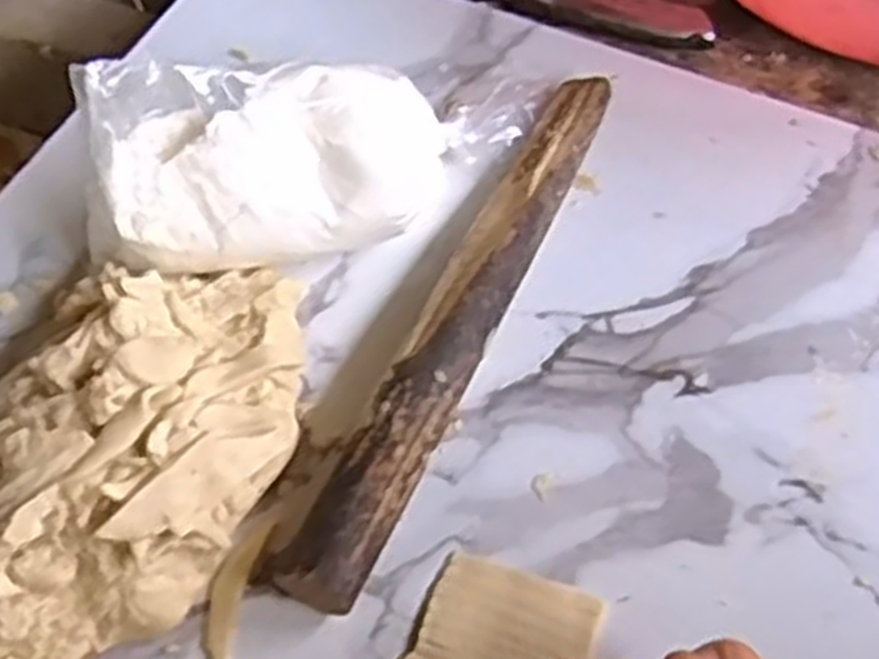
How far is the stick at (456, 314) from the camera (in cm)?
50.3
